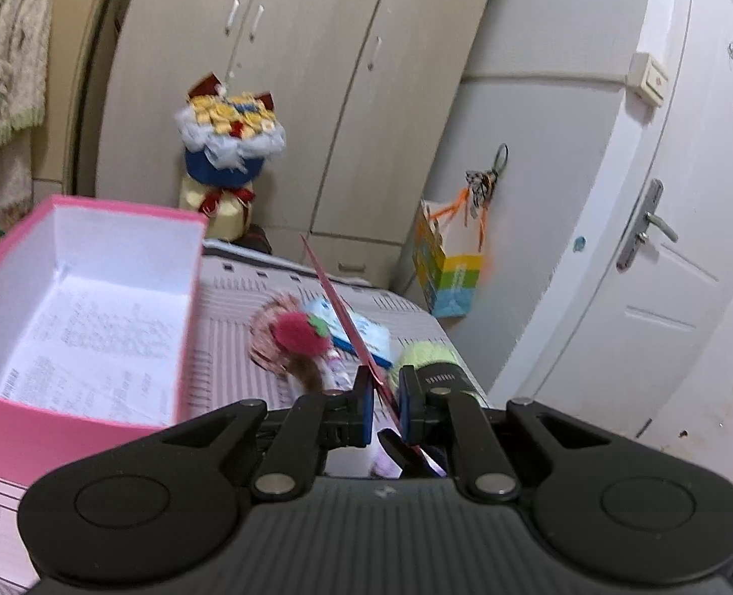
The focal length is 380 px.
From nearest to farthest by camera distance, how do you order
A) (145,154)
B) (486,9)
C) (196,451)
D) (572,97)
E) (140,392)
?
(196,451) < (140,392) < (572,97) < (145,154) < (486,9)

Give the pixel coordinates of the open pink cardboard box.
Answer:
(184, 299)

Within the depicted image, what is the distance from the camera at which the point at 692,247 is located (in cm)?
73.4

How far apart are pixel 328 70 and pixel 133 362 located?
0.947m

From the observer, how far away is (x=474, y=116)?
3.424 feet

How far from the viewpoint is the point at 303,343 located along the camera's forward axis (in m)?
0.369

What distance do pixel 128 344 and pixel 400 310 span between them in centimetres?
41.2

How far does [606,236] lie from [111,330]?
863 millimetres

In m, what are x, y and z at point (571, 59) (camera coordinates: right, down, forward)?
(0.473, -0.555, 0.645)

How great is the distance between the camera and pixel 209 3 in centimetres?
70.8

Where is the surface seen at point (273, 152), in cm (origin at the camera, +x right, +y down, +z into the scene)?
(-21.8, -33.3, 80.4)

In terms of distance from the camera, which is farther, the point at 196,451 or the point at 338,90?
the point at 338,90

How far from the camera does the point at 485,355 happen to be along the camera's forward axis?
87.4 centimetres

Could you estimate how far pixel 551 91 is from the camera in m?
0.719

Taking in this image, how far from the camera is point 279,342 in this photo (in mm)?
378

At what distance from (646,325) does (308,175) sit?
1089 millimetres

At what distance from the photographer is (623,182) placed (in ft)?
2.006

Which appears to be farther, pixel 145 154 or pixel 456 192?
pixel 456 192
